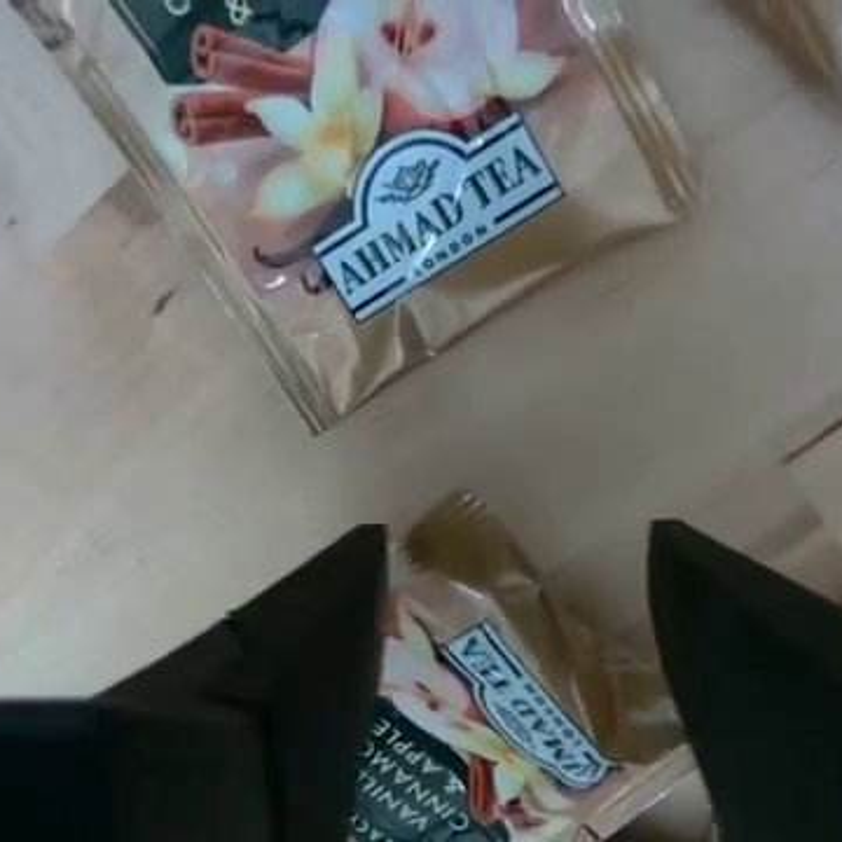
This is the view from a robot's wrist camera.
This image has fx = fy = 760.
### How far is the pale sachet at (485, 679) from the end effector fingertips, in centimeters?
about 2.0 cm

